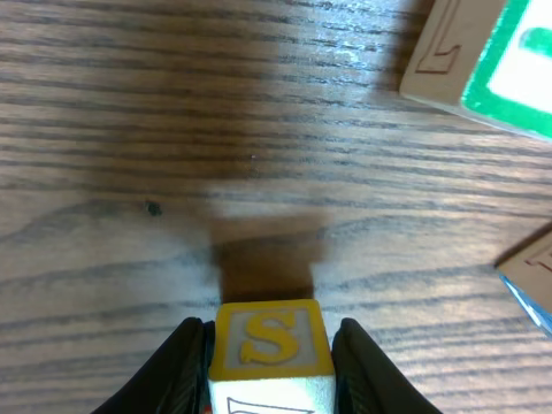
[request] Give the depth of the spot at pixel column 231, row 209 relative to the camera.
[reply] It's about 10.5 cm away.
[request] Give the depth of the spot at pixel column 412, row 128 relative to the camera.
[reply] It's about 10.0 cm away.
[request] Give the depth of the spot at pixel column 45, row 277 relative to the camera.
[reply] It's about 10.9 cm away.
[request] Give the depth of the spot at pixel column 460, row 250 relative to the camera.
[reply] It's about 11.4 cm away.
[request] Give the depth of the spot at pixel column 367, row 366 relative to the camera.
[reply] It's about 6.9 cm away.
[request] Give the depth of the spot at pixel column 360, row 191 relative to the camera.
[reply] It's about 10.6 cm away.
